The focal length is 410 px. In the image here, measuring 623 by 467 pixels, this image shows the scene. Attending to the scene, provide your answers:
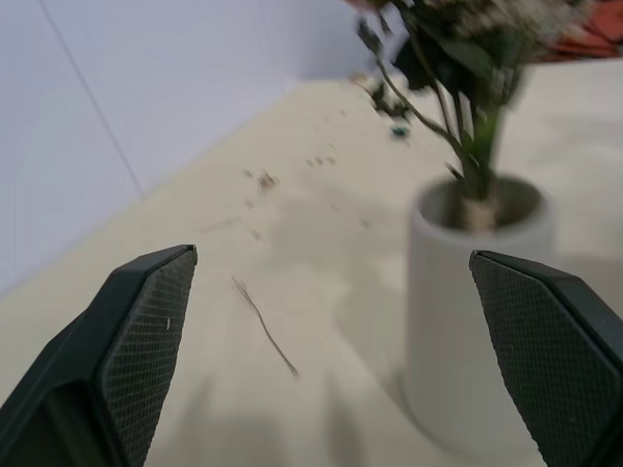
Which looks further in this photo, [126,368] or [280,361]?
[280,361]

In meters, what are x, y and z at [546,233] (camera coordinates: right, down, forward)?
(0.093, 0.000, 0.162)

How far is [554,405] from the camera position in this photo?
7.1 centimetres

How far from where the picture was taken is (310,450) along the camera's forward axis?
24.3 centimetres

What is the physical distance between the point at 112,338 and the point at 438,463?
21.4cm

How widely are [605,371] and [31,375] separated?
84 mm

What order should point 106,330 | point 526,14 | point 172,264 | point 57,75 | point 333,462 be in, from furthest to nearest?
point 57,75, point 333,462, point 526,14, point 172,264, point 106,330

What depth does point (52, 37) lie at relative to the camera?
1.603 feet

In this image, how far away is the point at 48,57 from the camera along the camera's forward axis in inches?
19.28

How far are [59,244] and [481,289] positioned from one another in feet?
1.884

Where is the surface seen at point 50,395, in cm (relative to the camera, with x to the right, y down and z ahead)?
(-3.5, 2.2, 5.4)

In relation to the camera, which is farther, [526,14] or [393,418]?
[393,418]

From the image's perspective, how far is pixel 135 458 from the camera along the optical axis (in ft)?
0.221

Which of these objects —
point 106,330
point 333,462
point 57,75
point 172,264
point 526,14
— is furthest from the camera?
point 57,75

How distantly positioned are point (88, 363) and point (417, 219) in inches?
5.87

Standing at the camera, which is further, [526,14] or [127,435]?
[526,14]

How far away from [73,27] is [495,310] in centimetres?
60.1

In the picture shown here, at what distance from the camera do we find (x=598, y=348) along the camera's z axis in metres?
0.063

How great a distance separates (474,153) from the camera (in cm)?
18.0

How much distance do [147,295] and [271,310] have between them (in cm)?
28.5

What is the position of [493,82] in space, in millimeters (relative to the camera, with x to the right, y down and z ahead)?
(71, -59, 160)

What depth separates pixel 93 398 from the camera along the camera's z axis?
0.058 m

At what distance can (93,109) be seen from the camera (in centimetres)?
54.1
